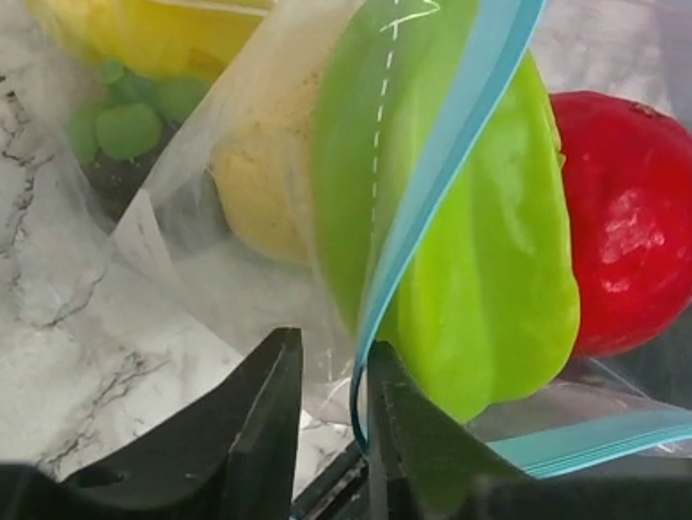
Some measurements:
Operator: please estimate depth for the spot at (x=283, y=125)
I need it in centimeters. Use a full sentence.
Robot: The camera sees the spot at (x=283, y=125) at a depth of 15.1 cm.
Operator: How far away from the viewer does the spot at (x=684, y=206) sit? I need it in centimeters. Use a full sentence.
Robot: The z-distance from the camera to the spot at (x=684, y=206) is 16.3 cm.
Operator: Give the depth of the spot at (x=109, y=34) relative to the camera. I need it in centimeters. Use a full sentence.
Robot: Measured from the camera, the spot at (x=109, y=34) is 21.7 cm away.
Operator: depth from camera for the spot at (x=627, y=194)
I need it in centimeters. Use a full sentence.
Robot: From the lens, the spot at (x=627, y=194) is about 15.9 cm away.
